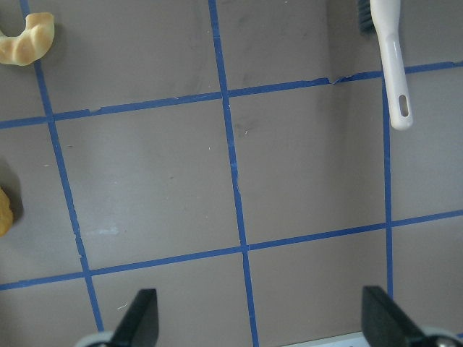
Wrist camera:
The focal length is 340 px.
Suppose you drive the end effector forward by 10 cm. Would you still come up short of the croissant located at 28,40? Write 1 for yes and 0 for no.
1
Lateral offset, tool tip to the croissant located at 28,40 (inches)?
left: 10.6
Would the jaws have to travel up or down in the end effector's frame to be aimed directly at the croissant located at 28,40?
up
